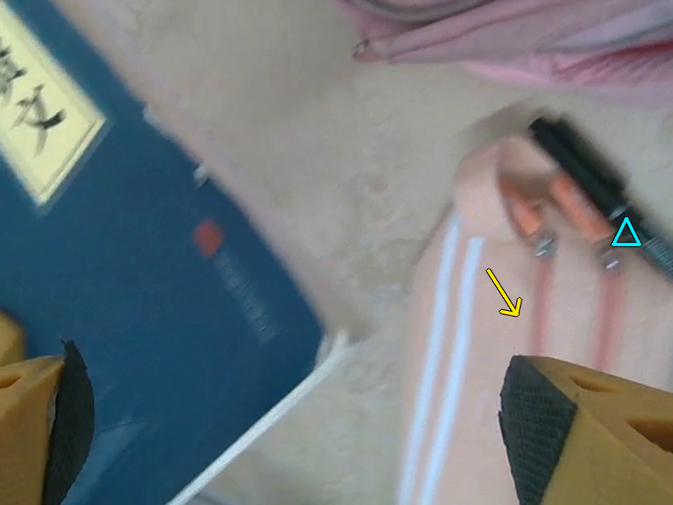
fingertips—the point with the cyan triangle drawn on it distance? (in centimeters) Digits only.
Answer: 17.2
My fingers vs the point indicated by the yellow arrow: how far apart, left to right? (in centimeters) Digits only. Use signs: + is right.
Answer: 10.5
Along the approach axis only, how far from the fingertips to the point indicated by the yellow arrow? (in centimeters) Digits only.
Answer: 13.6
